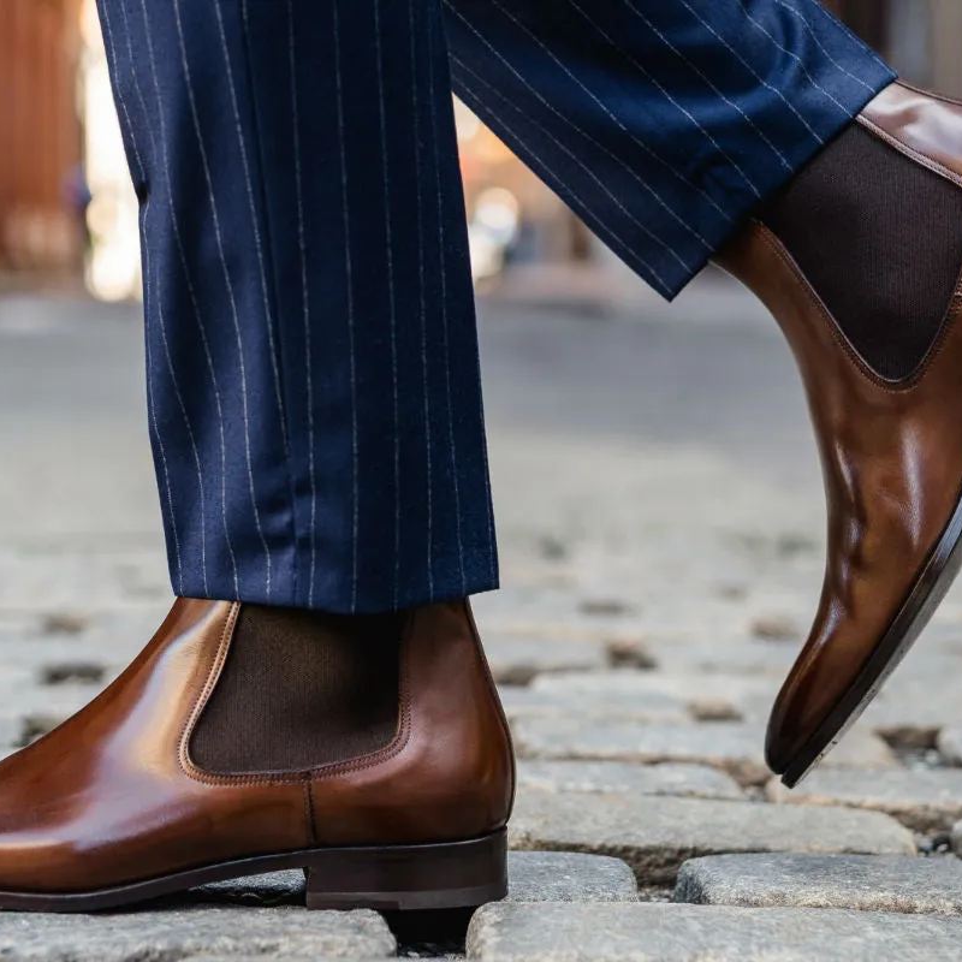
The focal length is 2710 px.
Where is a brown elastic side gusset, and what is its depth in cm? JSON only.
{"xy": [877, 245], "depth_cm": 114.1}
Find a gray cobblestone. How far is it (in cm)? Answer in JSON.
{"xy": [692, 830], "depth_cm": 121.9}
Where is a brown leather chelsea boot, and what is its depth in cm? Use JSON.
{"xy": [209, 778], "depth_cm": 105.0}
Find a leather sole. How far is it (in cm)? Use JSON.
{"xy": [322, 882], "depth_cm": 105.7}
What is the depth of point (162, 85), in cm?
101.7
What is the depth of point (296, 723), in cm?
106.2
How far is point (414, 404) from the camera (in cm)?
103.7
